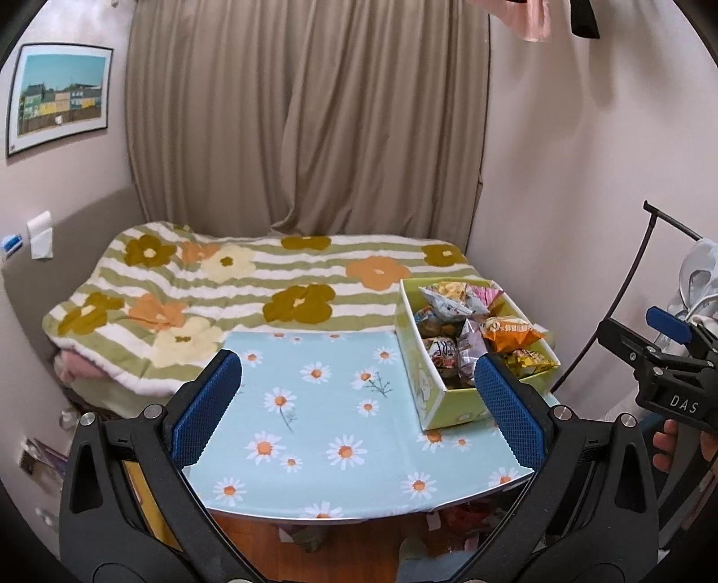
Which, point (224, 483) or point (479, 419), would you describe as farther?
point (479, 419)

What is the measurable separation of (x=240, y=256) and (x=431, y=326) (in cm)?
107.7

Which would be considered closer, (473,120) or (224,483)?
(224,483)

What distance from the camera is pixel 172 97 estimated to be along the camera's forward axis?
1.049 m

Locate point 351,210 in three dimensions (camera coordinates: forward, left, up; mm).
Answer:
(1600, 50, 382)

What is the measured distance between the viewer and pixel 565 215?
0.872 meters

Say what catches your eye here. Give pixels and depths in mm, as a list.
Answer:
- green-striped flower blanket (251, 287): 1124 mm
- table (329, 484): 338 mm

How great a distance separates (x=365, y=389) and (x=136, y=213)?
5.564 feet

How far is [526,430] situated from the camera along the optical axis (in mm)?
69

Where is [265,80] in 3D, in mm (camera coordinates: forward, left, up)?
(1124, 493, 1019)

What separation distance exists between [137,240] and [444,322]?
61.25 inches

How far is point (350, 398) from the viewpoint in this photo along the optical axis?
1.635ft

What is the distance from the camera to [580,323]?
80.1 centimetres

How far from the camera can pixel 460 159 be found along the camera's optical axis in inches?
57.31

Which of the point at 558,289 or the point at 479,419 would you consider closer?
the point at 479,419

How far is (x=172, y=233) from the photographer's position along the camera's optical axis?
1339 millimetres

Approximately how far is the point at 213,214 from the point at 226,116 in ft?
1.924

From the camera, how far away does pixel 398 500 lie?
1.031ft
